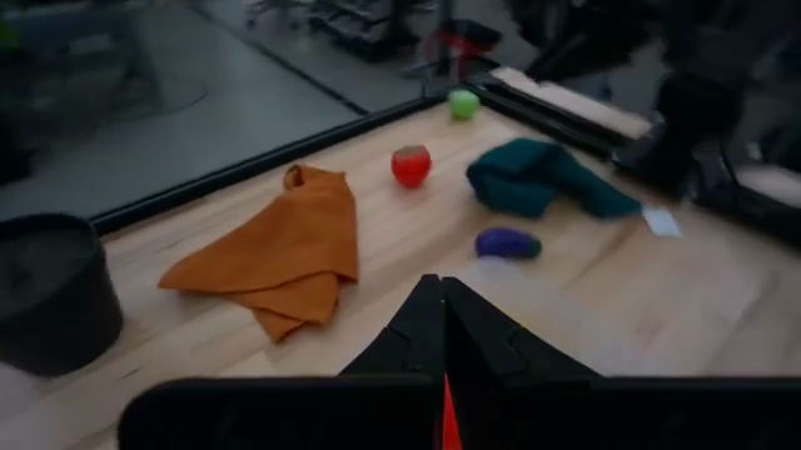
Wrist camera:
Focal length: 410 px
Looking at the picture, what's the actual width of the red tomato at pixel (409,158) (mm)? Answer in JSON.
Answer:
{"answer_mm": 51}
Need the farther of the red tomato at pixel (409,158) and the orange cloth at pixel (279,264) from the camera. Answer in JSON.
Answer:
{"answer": "red tomato"}
